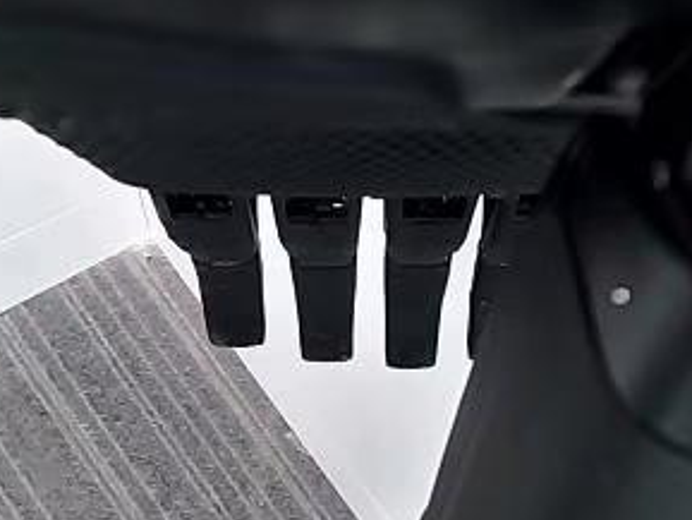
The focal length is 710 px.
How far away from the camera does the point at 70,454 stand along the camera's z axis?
61.0 centimetres

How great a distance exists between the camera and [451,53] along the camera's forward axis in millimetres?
48

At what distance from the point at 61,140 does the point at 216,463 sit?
581 millimetres

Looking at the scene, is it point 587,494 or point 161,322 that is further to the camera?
point 161,322

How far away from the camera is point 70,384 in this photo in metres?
0.641

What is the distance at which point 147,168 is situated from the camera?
0.082 meters

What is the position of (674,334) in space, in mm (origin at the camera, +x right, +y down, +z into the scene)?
(18, 4, 37)

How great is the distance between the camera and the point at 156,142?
0.074m

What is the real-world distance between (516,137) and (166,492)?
60.1 cm

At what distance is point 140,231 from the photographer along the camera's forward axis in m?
0.681

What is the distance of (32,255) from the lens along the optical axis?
24.42 inches

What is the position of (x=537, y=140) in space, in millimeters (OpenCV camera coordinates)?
(16, -10, 64)

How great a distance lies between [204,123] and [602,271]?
4.1cm

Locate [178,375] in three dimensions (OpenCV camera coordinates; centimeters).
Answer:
(-15.3, 10.5, 65.5)

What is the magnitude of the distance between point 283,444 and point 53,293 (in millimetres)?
254

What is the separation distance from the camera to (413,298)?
0.152 metres

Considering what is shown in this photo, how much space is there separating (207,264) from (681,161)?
0.110 m

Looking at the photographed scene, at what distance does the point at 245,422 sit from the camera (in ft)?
2.095

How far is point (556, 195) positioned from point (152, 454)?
0.625m

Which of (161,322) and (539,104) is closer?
(539,104)
